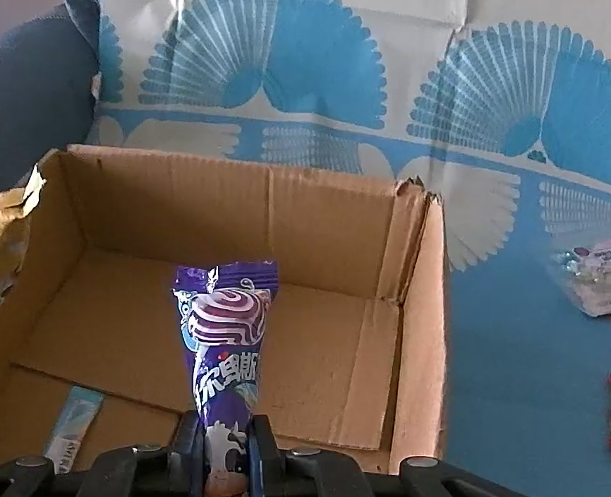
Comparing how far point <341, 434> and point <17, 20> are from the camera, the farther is point <17, 20>.
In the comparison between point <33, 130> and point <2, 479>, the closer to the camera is point <2, 479>.
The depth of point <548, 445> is 334 mm.
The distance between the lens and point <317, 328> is 379 mm.
